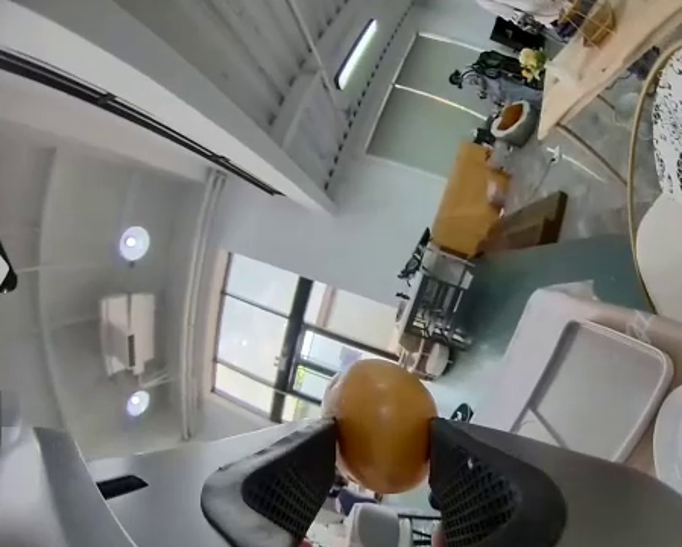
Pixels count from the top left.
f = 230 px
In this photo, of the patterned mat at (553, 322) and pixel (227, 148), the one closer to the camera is the patterned mat at (553, 322).
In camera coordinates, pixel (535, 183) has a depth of 215 centimetres.
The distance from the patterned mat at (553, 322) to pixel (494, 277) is 205 centimetres.
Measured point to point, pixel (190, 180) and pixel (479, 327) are 491 centimetres apart.
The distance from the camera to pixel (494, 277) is 204 centimetres.
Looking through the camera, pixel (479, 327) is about 198 centimetres away.
